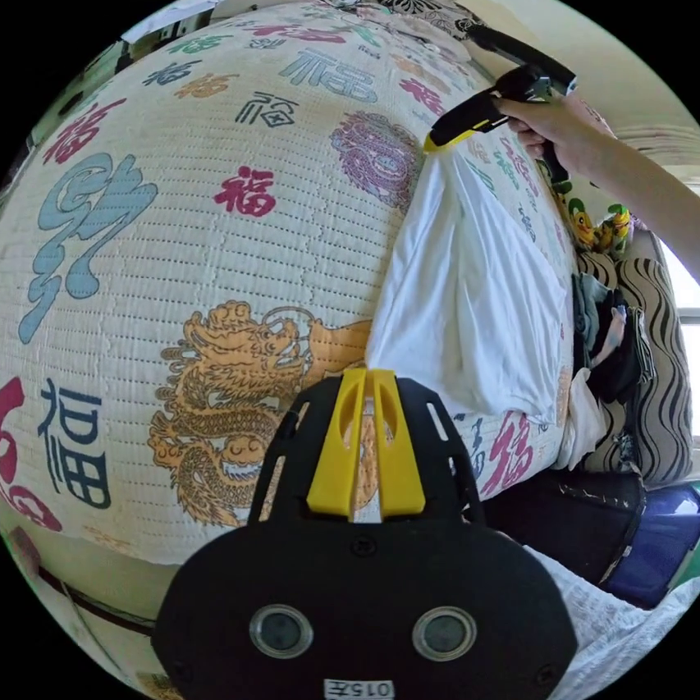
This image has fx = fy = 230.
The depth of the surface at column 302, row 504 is 5.9 cm.
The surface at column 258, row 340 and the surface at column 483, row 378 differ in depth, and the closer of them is the surface at column 258, row 340.
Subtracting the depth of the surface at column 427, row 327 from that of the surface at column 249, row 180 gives -5.6 cm.
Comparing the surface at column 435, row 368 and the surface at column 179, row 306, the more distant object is the surface at column 435, row 368.
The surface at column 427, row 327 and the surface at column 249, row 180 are 17.3 cm apart.
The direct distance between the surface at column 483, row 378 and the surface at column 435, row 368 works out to 5.9 cm.
